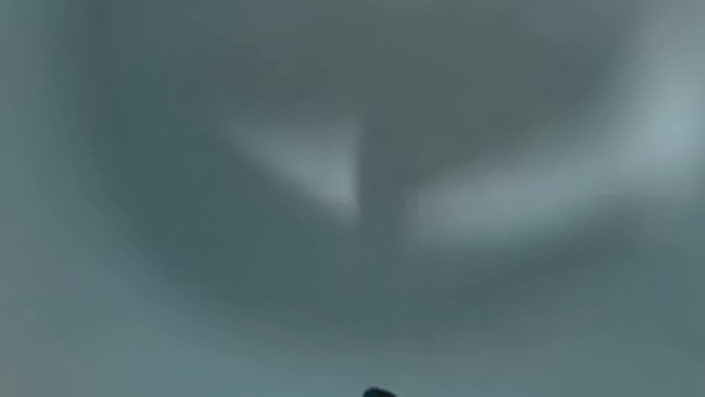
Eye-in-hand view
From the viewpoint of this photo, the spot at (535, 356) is 12.9 centimetres away.
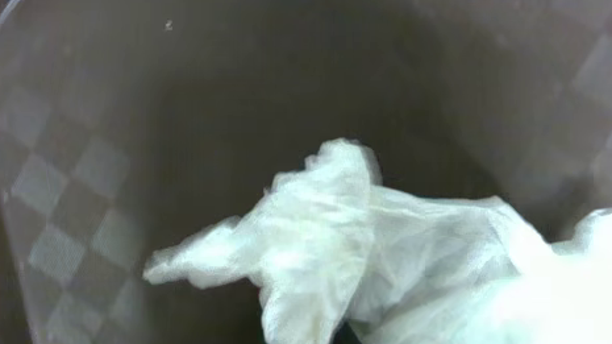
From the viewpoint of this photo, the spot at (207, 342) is 10.1 centimetres away.
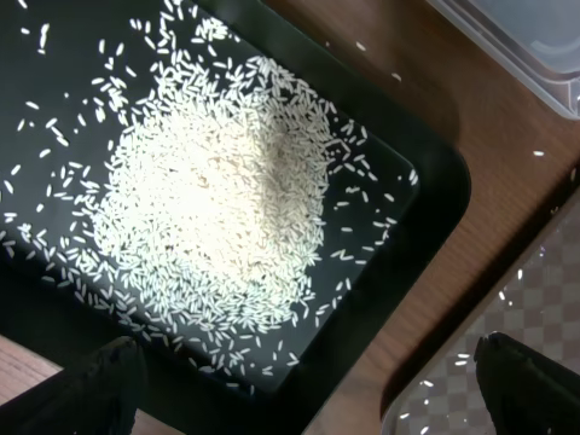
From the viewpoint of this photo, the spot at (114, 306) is 22.0 centimetres away.
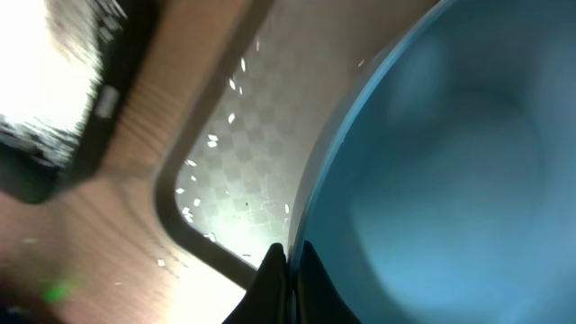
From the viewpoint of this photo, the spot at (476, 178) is 12.6 centimetres away.
